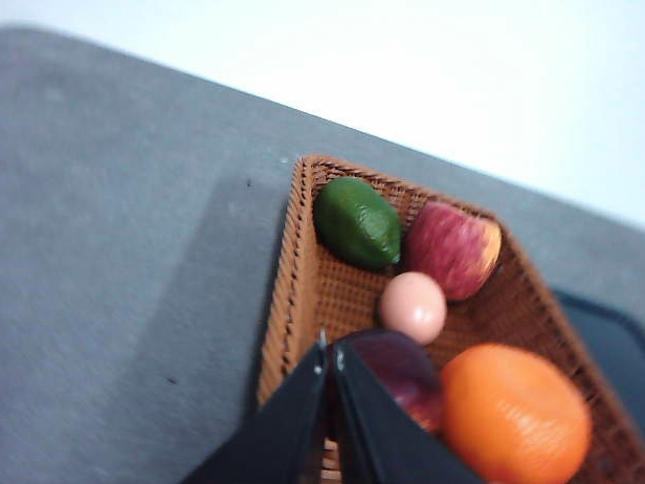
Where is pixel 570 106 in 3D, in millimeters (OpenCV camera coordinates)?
(367, -201, 700)

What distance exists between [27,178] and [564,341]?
1.276 feet

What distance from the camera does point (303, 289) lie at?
0.251 m

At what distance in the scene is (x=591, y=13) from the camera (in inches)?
24.77

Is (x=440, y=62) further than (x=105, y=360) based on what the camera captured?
Yes

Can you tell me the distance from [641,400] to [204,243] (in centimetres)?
36.9

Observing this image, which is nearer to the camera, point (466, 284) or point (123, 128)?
point (466, 284)

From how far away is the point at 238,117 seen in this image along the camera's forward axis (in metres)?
0.605

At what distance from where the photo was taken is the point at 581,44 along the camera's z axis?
65.2 cm

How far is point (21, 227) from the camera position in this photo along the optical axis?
31.1cm

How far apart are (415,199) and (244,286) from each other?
0.586 ft

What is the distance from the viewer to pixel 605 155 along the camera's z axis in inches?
29.28

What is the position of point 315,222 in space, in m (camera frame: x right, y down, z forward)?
(-0.005, -0.016, 0.381)

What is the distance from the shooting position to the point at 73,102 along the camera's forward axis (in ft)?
1.587

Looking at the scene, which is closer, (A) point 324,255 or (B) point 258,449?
(B) point 258,449

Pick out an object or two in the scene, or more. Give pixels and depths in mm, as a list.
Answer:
- orange (515,414): 219 mm
- basket (290,275): 253 mm
- egg (413,307): 297 mm
- green avocado-like fruit (357,223): 356 mm
- dark purple fruit (395,374): 208 mm
- red apple (452,248): 344 mm

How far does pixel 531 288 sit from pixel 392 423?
0.297 metres

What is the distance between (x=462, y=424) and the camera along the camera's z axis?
22.7 centimetres
